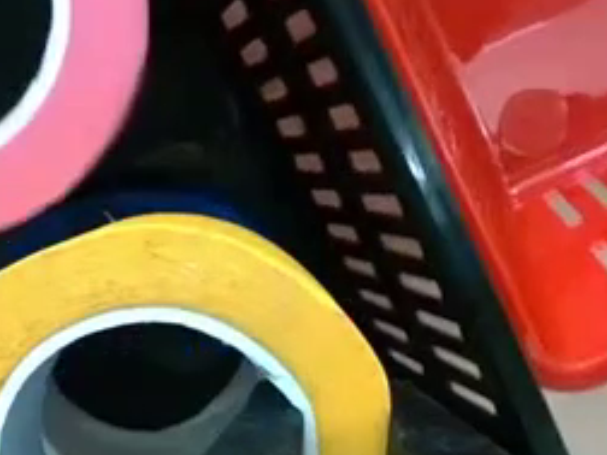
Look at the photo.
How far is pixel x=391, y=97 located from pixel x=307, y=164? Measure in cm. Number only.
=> 3.6
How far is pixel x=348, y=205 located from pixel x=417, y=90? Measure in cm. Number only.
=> 2.9
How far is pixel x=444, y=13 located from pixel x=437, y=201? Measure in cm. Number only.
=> 6.1
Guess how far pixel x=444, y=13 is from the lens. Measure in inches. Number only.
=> 6.0
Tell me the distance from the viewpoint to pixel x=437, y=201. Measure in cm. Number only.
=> 10.6
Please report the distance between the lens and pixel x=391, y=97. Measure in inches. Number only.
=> 4.1
